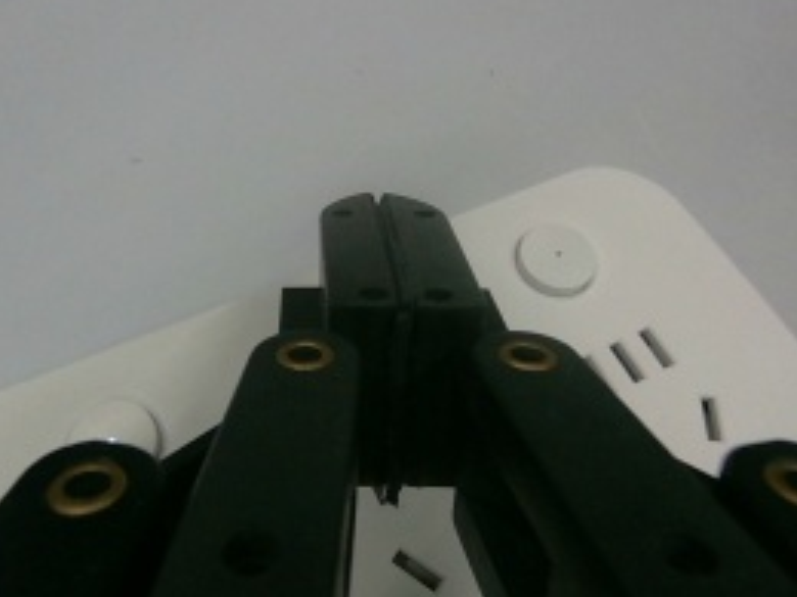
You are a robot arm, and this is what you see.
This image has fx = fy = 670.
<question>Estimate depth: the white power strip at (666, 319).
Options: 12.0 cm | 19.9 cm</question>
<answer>12.0 cm</answer>
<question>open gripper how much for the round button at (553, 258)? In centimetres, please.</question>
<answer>1.5 cm.</answer>
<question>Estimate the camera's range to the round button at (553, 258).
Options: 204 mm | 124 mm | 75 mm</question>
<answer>124 mm</answer>
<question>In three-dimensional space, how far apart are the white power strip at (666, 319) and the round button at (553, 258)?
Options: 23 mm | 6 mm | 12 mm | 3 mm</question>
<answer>23 mm</answer>
